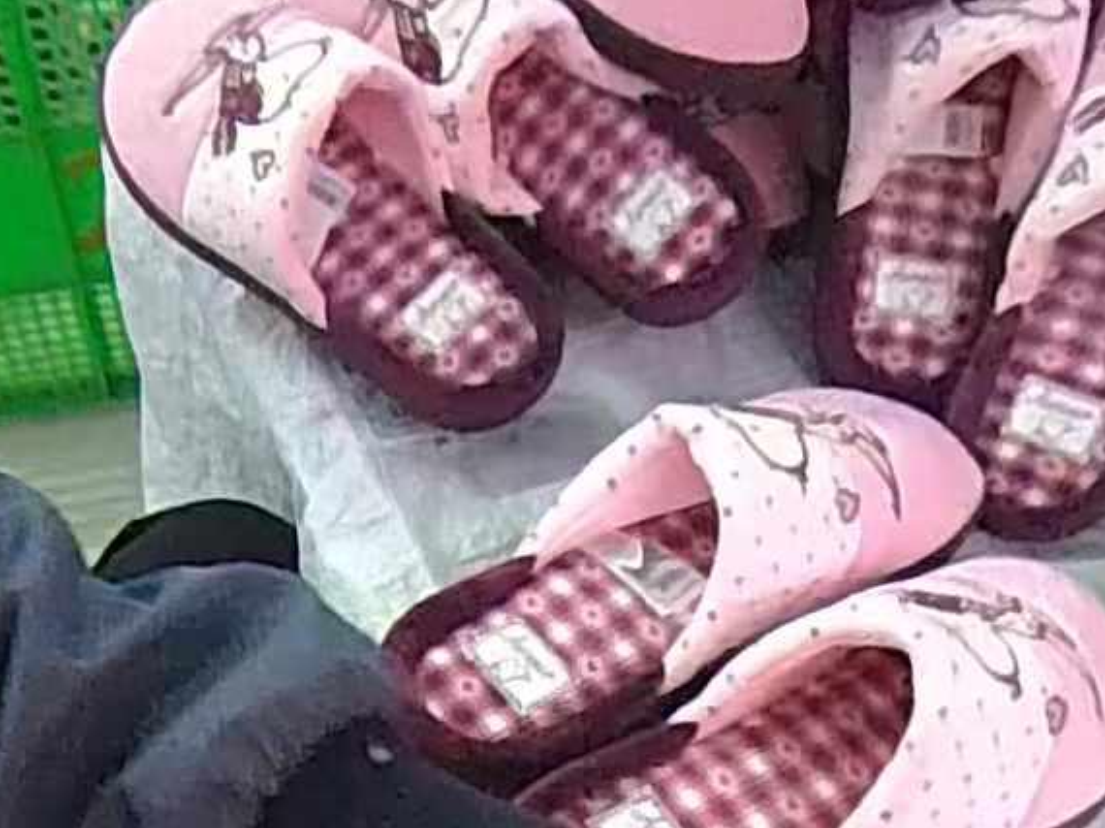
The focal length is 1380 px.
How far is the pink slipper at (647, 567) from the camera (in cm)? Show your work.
Edges: (423, 737), (954, 434)
Physical size parallel to the image plane ~ 21.6 cm
Apparent size = sqrt((954 - 423)**2 + (737 - 434)**2) = 611 px
Depth = focal length * physical size / apparent size = 1380 * 21.6 / 611 = 48.8 cm
